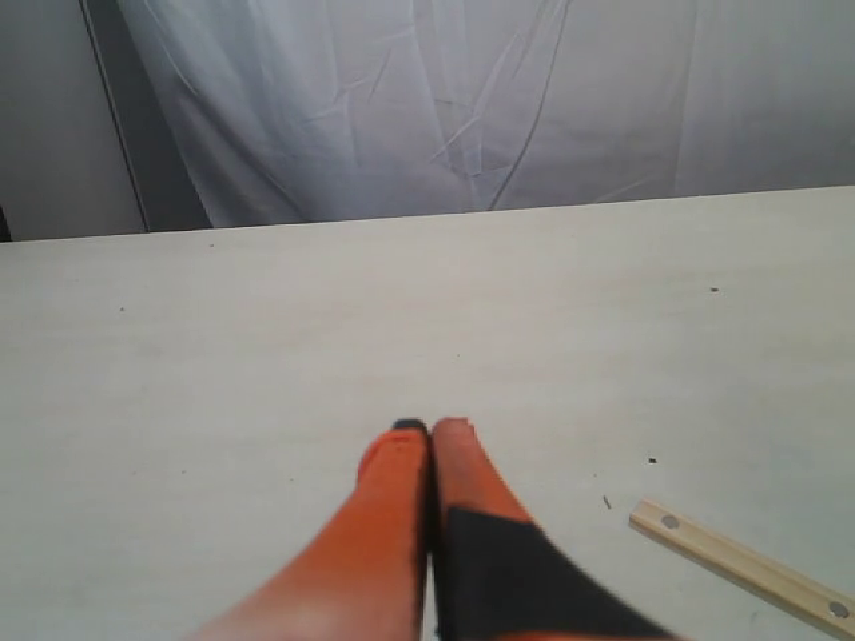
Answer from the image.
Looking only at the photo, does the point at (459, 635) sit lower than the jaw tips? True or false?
True.
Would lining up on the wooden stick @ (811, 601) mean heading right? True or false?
True.
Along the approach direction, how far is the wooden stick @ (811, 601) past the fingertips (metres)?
Close to 0.129 metres.
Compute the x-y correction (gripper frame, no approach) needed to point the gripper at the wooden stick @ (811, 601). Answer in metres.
It's 0.171 metres right and 0.163 metres down in the gripper's frame.
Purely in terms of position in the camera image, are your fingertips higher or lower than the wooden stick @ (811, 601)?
In the camera image, the fingertips appear higher than the wooden stick @ (811, 601).
